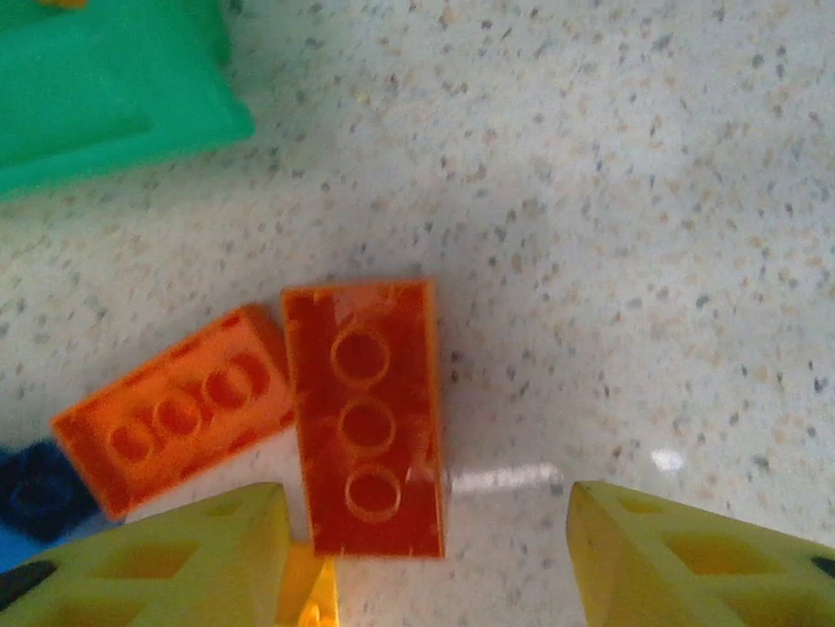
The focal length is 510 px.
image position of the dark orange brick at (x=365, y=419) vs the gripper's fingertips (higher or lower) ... higher
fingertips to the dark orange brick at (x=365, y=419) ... 1.1in
